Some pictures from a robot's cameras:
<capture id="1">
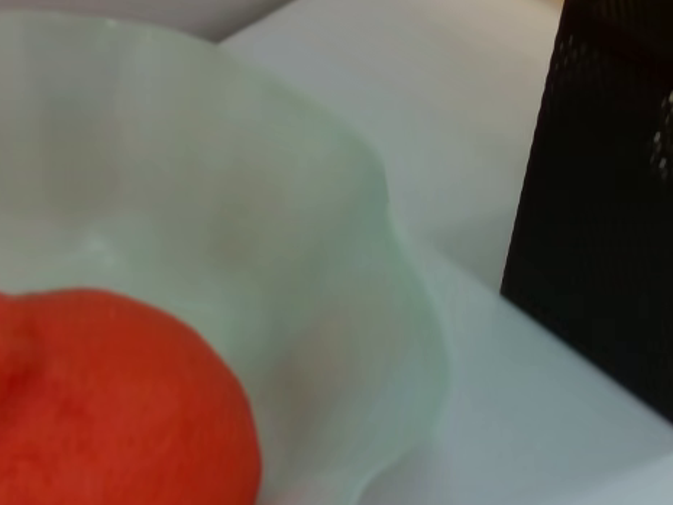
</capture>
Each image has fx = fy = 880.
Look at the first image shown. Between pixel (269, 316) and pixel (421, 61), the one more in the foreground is pixel (269, 316).
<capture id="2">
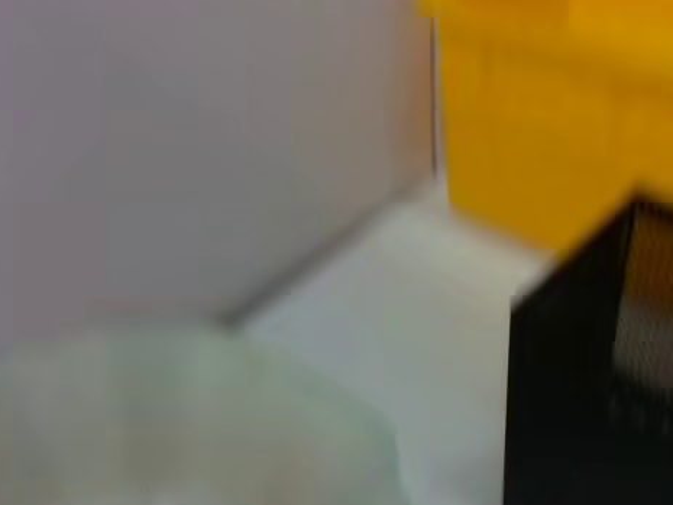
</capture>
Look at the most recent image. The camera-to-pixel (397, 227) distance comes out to 457 millimetres.
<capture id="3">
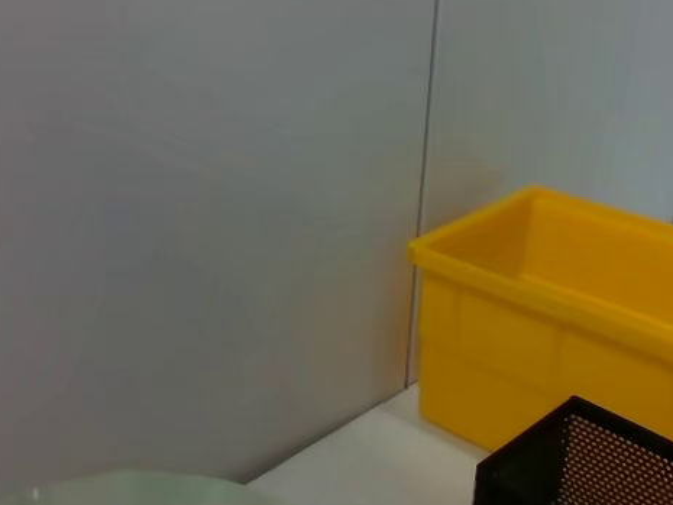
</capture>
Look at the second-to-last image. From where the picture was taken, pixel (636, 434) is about 242 millimetres away.
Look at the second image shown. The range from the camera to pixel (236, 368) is 323 millimetres.
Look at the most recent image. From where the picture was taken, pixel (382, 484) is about 483 millimetres away.
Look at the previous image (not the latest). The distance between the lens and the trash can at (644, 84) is 338 millimetres.
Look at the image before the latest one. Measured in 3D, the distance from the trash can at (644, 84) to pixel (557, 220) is 88 millimetres.
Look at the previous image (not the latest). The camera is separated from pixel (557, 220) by 409 millimetres.
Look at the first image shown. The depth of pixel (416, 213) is 293 millimetres.
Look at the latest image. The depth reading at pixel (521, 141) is 598 millimetres.
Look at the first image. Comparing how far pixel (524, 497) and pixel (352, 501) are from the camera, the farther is pixel (524, 497).
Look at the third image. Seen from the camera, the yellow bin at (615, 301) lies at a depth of 565 millimetres.
